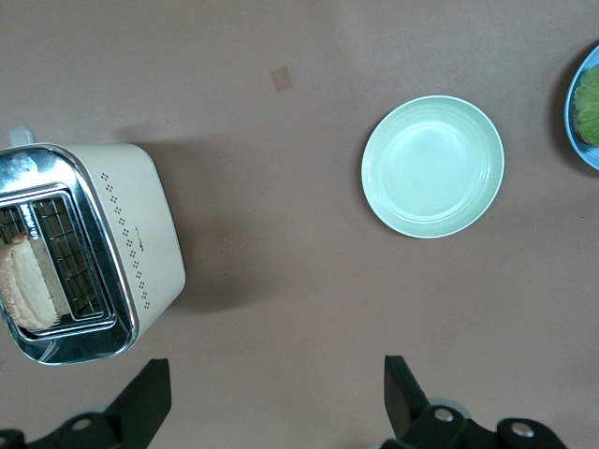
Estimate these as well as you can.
(1) in gripper frame, up/down to the plate located at (433, 163)? Measure in centimeters. Answer in a sentence.
Solution: Looking through the wrist camera, the vertical separation between the gripper's forward line and the plate located at (433, 163) is 12.4 centimeters up.
(2) in gripper frame, up/down to the toaster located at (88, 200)? Measure in centimeters. Answer in a sentence.
Solution: Looking through the wrist camera, the vertical separation between the gripper's forward line and the toaster is 7.2 centimeters up.
(3) How far in the gripper's pointing direction does the plate located at (433, 163) lie beyond the fingertips? Measure in centimeters. Answer in a sentence.
Solution: Along the tool axis, the plate located at (433, 163) sits beyond the tool tip by 37.0 centimeters.
(4) How far is the toaster laterally from where the fingertips are? Measure in centimeters. Answer in a sentence.
Solution: Lining my fingers up with the toaster takes a sideways move of 21.3 centimeters to the left.
